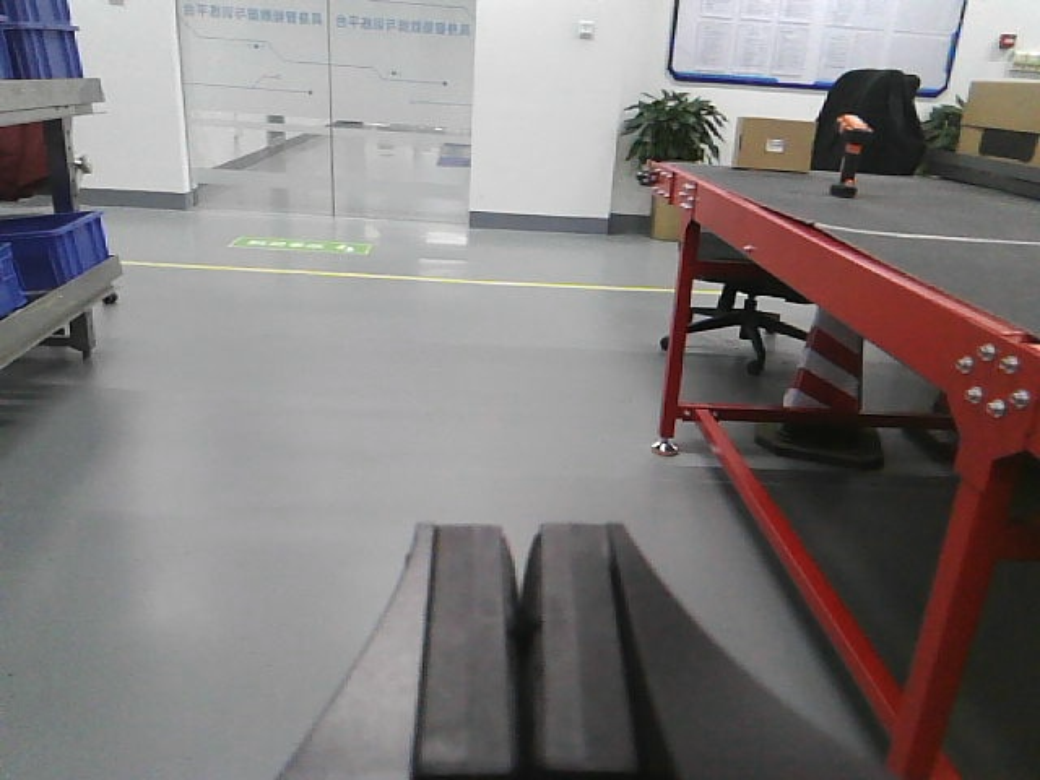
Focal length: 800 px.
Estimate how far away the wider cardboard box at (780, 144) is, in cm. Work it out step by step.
True span ≈ 21.4 cm
Opposite edges: (736, 141), (811, 147)
Span in pixels = √((811 - 736)² + (147 - 141)²) = 75 px
Distance = focal length · true span / span in pixels = 800 · 21.4 / 75 = 228.3 cm
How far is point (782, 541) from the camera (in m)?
1.60
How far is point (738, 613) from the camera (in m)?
1.60
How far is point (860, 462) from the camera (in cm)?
223.3
